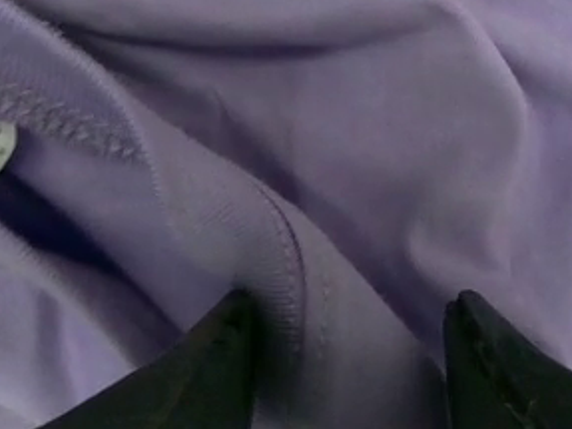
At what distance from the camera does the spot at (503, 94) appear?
16.1 centimeters
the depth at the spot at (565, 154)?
16.2 centimeters
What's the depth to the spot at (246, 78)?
17.5 centimeters
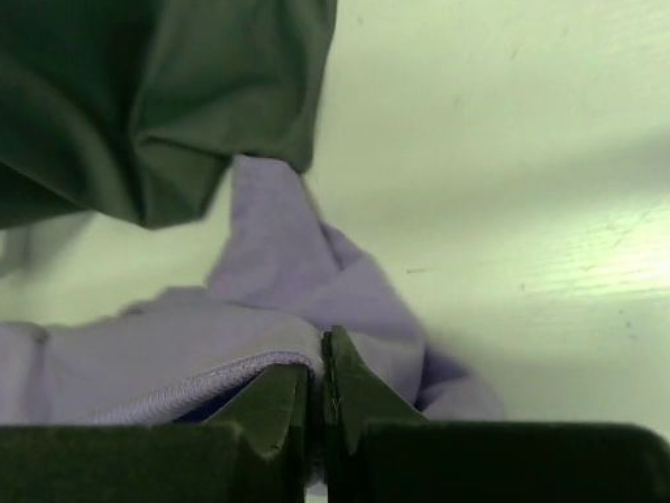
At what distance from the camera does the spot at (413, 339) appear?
25.1 centimeters
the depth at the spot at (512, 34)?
24.7 centimeters
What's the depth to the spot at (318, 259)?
28.0 centimeters
